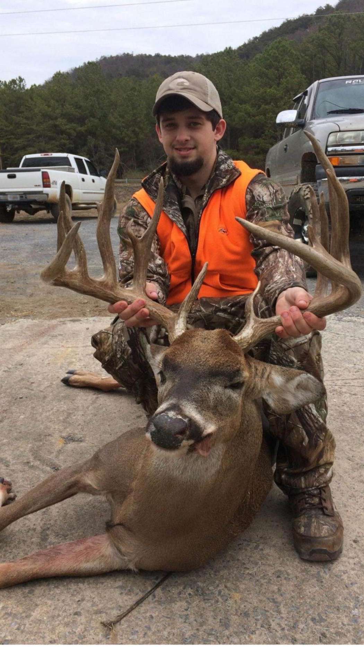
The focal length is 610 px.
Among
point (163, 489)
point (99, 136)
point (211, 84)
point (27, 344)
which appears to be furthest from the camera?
point (99, 136)

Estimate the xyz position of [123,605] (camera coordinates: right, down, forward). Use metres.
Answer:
(-0.23, 1.12, 2.43)

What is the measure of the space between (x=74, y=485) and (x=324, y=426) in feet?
4.18

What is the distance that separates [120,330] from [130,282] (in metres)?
0.32

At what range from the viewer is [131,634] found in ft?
7.51

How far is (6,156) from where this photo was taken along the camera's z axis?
50812 mm

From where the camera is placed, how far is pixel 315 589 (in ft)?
8.36

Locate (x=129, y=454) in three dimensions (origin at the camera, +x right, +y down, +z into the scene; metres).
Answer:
(-0.24, 0.60, 2.81)

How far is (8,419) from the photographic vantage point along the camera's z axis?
4.08m

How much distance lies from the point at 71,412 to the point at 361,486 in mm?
1987

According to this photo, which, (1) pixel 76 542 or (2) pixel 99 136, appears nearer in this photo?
(1) pixel 76 542

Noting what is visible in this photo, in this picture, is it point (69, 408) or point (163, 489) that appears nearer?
point (163, 489)

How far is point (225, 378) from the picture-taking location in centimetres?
247

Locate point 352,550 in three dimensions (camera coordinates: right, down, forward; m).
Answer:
(0.78, 1.04, 2.80)

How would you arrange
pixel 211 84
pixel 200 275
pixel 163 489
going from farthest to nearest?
1. pixel 211 84
2. pixel 200 275
3. pixel 163 489

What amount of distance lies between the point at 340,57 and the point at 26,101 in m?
29.0

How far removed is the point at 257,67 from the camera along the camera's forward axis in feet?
161

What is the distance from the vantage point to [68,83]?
62.7 meters

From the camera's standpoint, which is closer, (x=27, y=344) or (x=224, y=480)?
(x=224, y=480)

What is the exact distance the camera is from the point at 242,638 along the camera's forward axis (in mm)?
2293

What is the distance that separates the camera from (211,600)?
248 centimetres

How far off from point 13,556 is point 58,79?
2579 inches

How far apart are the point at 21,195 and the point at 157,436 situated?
1564 centimetres
